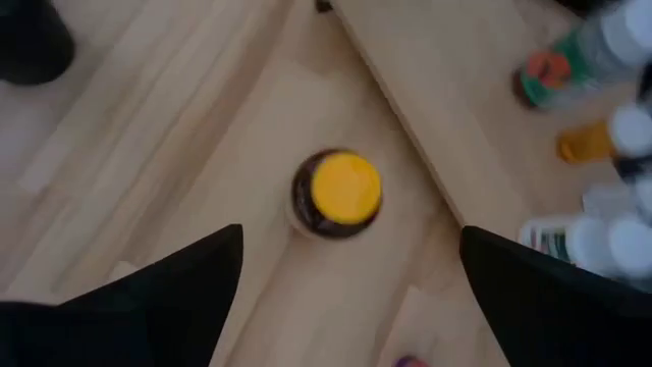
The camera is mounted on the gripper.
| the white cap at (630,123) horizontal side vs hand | right |
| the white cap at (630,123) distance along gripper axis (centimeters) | 20.3 |
